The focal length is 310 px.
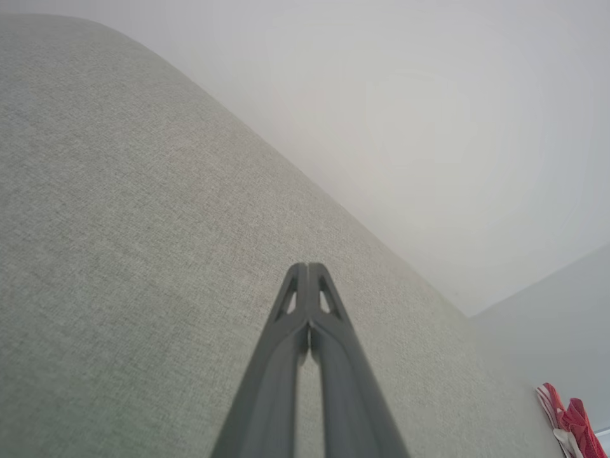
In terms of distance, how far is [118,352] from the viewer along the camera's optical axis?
15.5 cm

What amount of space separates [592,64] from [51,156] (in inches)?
25.97

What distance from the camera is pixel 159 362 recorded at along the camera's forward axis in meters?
0.163

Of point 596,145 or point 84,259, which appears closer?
point 84,259

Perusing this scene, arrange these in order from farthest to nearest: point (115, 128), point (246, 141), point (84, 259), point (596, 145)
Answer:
point (596, 145) > point (246, 141) > point (115, 128) > point (84, 259)

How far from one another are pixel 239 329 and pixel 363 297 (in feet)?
0.441

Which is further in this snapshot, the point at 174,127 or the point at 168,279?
the point at 174,127

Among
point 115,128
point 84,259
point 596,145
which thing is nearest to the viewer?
point 84,259

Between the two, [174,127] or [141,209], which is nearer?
[141,209]

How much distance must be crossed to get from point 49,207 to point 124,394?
0.110 m

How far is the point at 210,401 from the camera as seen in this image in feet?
0.549

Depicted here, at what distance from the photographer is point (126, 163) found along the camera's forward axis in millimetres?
225

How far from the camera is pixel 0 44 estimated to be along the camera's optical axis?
0.224m

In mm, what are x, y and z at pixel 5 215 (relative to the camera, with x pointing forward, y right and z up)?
(157, -154, 7)

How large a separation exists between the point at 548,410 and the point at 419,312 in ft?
1.106

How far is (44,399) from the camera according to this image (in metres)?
0.130

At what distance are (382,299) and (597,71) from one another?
0.487 meters

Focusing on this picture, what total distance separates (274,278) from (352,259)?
110mm

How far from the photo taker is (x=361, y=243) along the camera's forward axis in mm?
361

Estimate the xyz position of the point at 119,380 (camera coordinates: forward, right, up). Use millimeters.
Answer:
(149, -88, -72)

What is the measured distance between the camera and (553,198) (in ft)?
1.863

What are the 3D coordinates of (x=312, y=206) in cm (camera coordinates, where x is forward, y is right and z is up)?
(34.3, 0.8, 2.5)

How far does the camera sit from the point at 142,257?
18.9 centimetres
